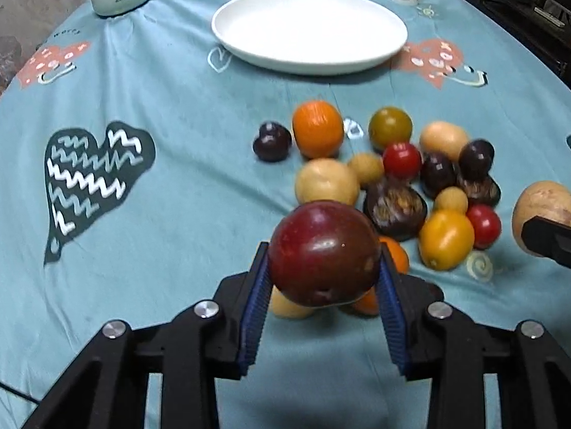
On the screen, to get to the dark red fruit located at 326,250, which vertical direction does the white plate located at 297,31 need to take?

down

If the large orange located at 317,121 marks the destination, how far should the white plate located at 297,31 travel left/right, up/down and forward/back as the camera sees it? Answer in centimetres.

right: 3.0, down: 15.4, back: 16.9

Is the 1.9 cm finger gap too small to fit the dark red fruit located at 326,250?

yes

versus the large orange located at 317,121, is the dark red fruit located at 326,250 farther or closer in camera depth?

closer

